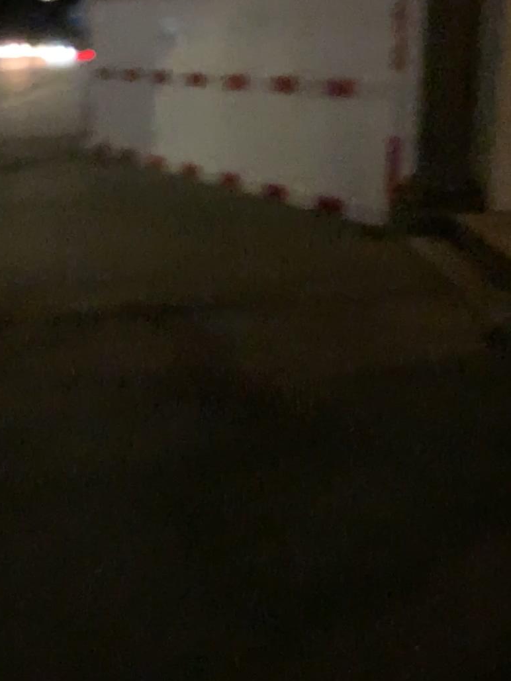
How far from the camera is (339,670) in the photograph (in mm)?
2456

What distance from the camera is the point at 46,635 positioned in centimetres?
259

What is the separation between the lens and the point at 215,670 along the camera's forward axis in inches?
96.7

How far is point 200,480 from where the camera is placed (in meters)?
3.47

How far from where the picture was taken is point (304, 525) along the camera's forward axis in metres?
3.17

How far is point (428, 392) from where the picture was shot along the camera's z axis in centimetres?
433

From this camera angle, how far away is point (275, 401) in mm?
4212

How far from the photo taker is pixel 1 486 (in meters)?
3.44
